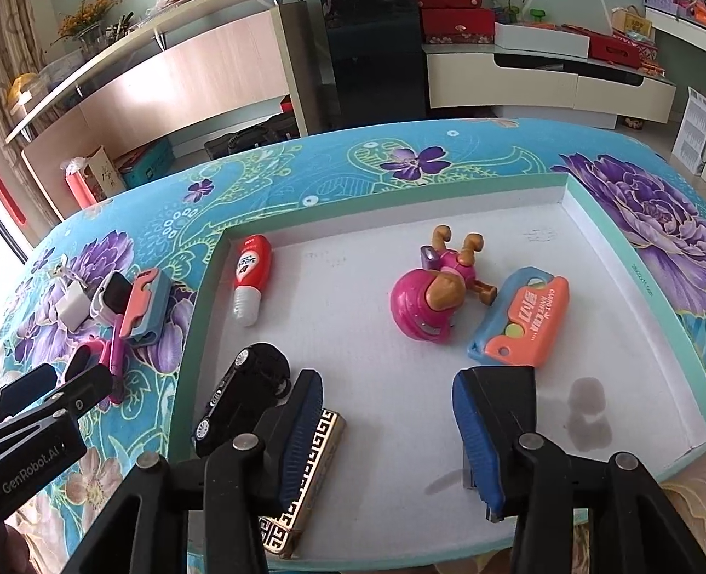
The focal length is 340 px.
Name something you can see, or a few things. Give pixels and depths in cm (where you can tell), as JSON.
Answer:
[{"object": "pink toy", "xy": [430, 304], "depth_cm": 16.3}, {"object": "tray", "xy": [654, 293], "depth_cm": 14.4}, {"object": "black block", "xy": [469, 474]}, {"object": "black toy car", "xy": [244, 398], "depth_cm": 16.2}]

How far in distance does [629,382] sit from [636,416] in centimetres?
2.1

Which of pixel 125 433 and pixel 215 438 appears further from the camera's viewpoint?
pixel 125 433

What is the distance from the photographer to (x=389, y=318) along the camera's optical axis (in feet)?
0.671

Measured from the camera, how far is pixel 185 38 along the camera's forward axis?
3.526ft

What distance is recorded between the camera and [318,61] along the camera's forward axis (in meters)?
1.210

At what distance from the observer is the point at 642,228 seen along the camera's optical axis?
0.204 metres

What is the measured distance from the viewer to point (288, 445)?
3.10 inches

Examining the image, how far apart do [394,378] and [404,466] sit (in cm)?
5.0

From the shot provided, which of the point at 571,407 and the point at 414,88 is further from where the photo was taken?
the point at 414,88

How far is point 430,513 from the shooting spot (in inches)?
5.06

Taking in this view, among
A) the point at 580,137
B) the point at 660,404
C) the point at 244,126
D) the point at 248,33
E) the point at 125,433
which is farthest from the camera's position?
the point at 244,126

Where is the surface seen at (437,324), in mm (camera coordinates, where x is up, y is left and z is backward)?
(-19, -43, -166)

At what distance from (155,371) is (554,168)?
39.2 centimetres

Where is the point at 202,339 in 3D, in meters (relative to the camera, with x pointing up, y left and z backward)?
(-0.034, 0.099, -0.203)

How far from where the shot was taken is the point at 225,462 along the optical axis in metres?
0.068

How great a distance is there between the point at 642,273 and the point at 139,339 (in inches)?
14.59

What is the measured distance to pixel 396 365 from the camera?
18.3cm
